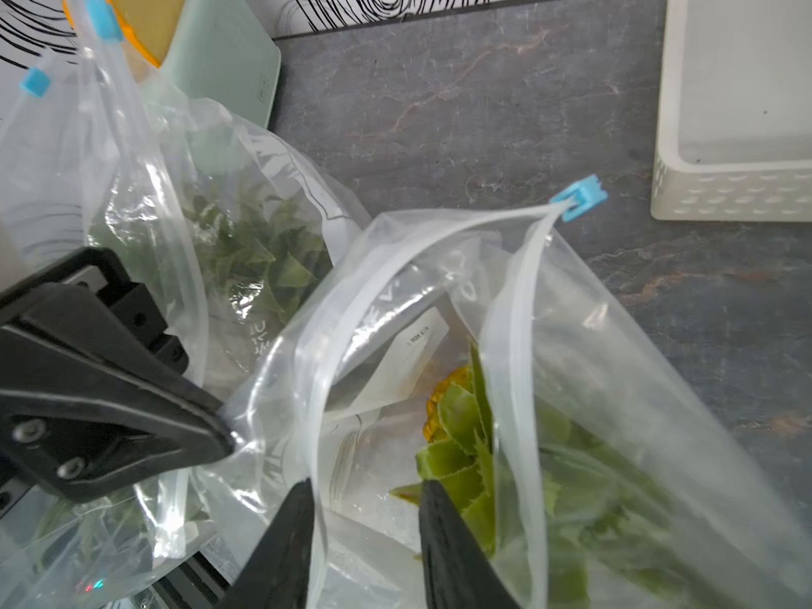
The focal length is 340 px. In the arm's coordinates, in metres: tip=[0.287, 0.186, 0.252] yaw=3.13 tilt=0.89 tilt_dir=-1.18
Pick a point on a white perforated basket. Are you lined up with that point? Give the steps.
White perforated basket: pixel (759, 121)
Where the gripper would land if it went straight down: (488, 451)
Error right in the picture ≈ 0.236 m
Error up in the picture ≈ 0.237 m
Picture right, in the arm's axes = (cos(yaw), sin(yaw)) = (cos(3.13), sin(3.13)) = (-1.000, 0.012)
Picture up, in the arm's axes = (-sin(yaw), cos(yaw)) = (-0.012, -1.000)
Move = error right × picture right + error up × picture up = 0.236 × (-1.000, 0.012) + 0.237 × (-0.012, -1.000) = (-0.239, -0.234) m
Target = tip + move = (0.287, 0.186) + (-0.239, -0.234) = (0.048, -0.048) m
Length of the move = √((-0.239)² + (-0.234)²) = 0.334 m
Lined up (within 0.02 m)? 0.334 ≥ 0.02, so no
